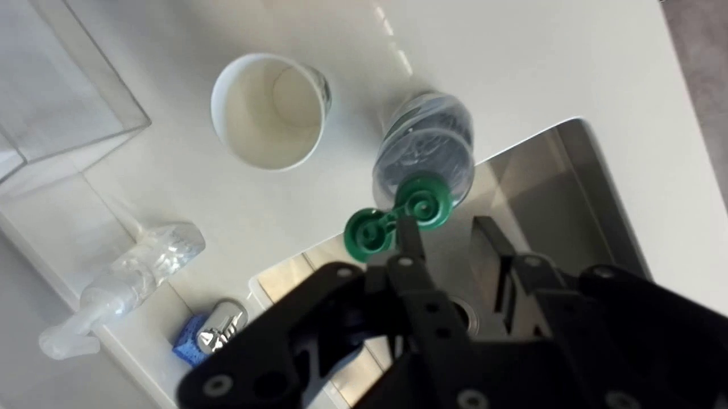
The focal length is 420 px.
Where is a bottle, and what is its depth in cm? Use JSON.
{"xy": [170, 245], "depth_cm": 46.8}
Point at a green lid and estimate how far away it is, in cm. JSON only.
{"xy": [423, 197], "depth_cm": 20.9}
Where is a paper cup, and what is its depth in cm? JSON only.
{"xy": [271, 95], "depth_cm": 41.7}
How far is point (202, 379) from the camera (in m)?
0.08
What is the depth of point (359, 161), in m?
0.44
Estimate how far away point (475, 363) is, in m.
0.08
